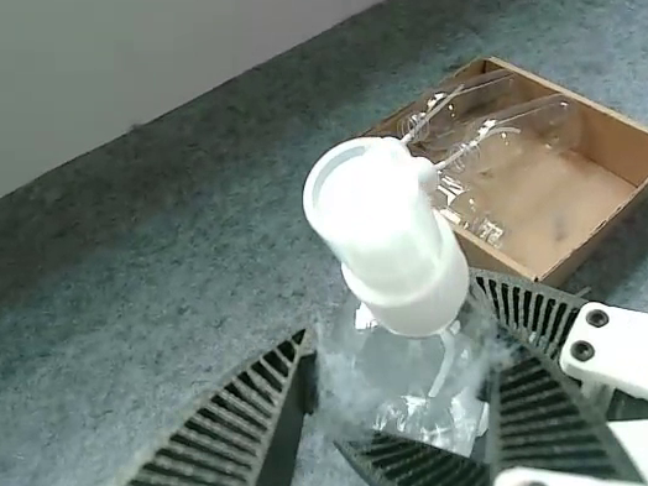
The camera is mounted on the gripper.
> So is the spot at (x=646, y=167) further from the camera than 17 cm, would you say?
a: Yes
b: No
a: Yes
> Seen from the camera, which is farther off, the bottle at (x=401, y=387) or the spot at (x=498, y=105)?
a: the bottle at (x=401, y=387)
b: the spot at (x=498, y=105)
b: the spot at (x=498, y=105)
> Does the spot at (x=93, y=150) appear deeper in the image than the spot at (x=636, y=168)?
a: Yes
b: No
a: Yes
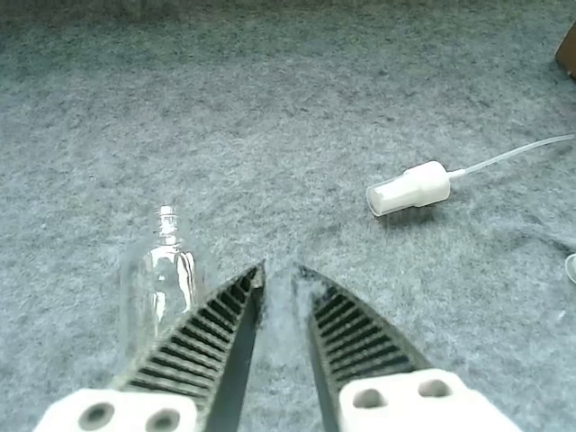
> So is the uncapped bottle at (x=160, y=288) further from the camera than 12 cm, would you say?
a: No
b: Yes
b: Yes
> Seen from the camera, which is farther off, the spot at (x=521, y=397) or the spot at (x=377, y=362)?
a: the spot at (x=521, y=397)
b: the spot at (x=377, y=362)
a: the spot at (x=521, y=397)
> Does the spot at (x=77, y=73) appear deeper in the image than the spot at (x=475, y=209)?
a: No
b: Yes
b: Yes
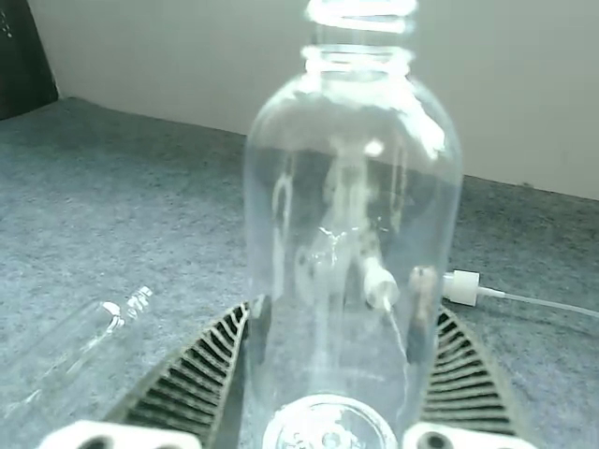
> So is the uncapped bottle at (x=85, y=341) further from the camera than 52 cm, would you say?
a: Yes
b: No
b: No
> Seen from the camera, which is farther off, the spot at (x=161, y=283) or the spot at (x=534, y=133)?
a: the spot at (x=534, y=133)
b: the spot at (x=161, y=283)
a: the spot at (x=534, y=133)
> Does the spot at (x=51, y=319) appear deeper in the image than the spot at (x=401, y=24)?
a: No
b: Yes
a: No
